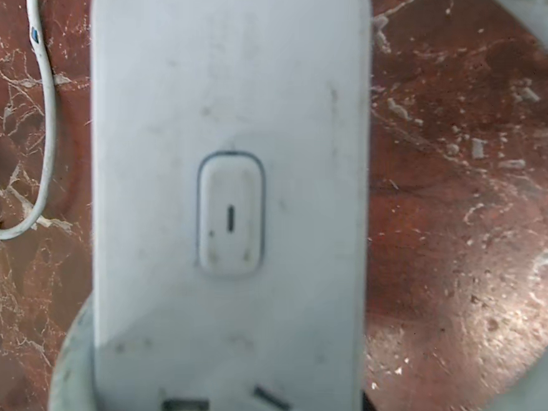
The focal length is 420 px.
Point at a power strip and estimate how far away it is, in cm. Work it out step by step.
Pixel: (232, 43)
Opposite edges: (93, 224), (365, 224)
Size in pixels = 365 - 93 = 272 px
Real size ≈ 3.9 cm
Distance = focal length × real size / size in pixels = 420 × 3.9 / 272 = 6.0 cm
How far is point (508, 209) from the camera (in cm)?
15.4
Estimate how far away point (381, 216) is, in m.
0.181
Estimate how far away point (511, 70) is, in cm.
14.8
